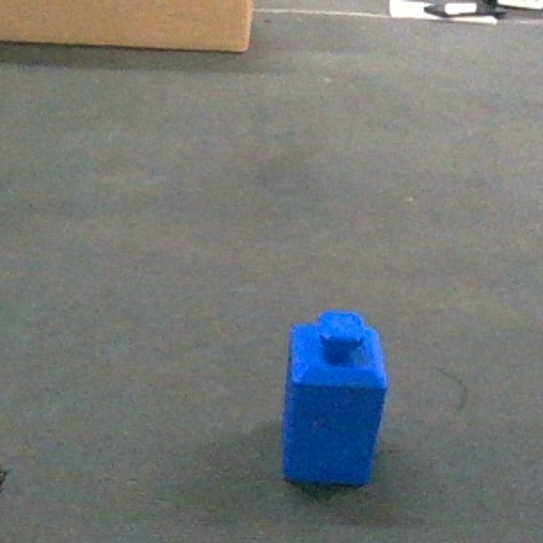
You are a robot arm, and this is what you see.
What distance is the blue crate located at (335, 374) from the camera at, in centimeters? Depth: 33.9 centimeters.
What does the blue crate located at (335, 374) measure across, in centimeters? 4.6 centimeters wide.
